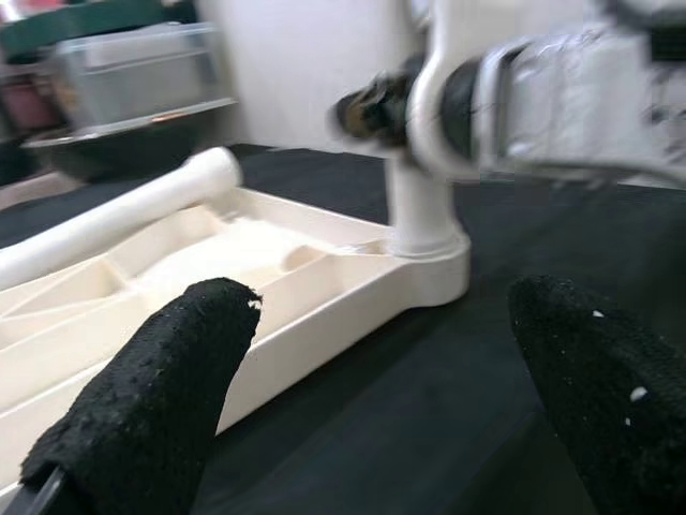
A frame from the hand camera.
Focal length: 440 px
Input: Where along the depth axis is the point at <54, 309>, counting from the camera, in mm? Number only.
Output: 295
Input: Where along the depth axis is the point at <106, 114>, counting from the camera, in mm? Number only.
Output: 744
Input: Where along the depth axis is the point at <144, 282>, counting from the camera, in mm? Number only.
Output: 361
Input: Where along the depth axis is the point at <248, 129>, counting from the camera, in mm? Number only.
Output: 868
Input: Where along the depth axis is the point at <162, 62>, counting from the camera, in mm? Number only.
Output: 767
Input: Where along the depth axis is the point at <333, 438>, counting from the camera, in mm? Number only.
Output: 202
